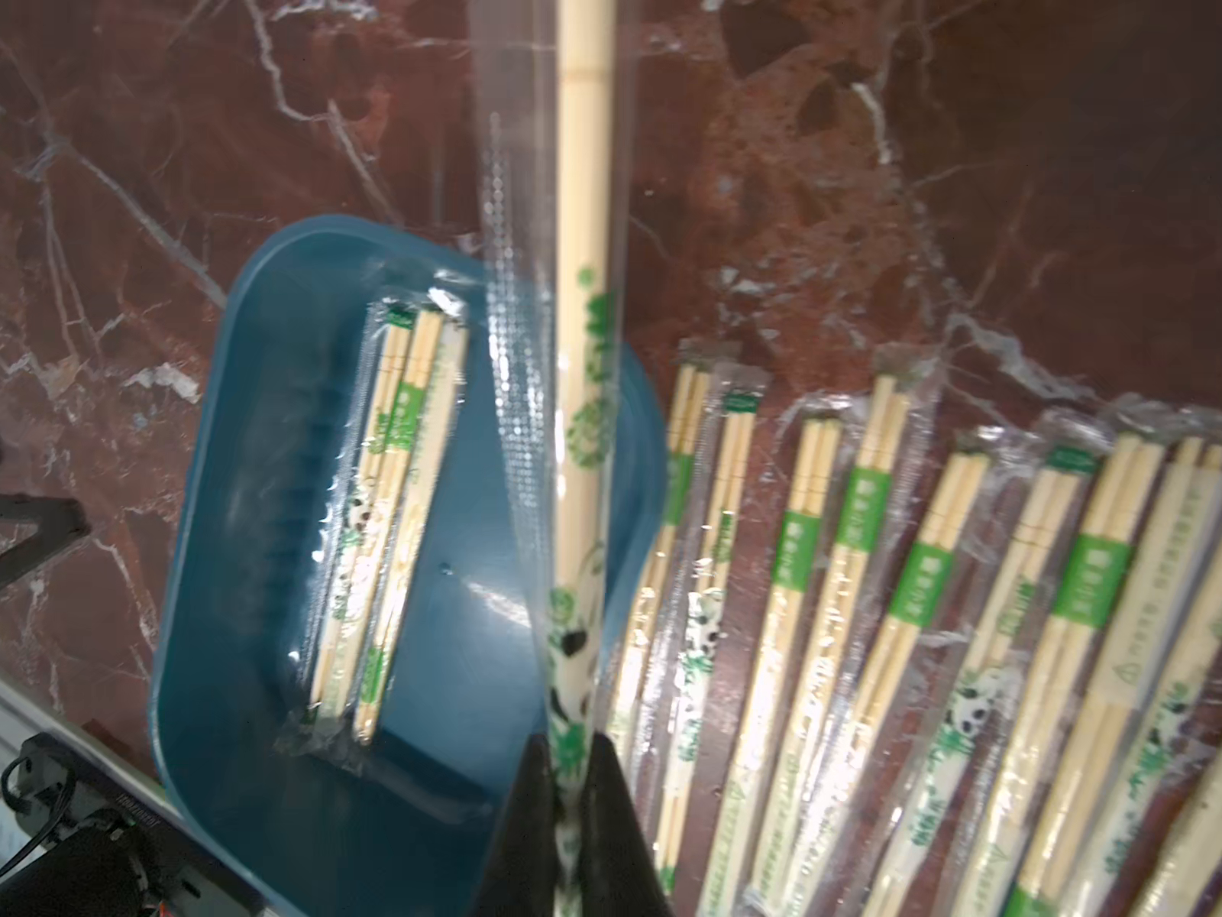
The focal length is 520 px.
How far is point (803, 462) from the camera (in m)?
0.187
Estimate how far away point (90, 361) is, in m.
0.293
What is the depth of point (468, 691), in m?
0.239
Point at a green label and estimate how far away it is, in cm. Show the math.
Position in the image: (1097, 558)
Edge pixels: (1078, 622), (1106, 539)
Apparent size = √((1106 - 1078)² + (622 - 539)²) = 88 px
Physical size ≈ 2.7 cm
Distance from the camera = focal length · physical size / apparent size = 520 · 2.7 / 88 = 16.0 cm
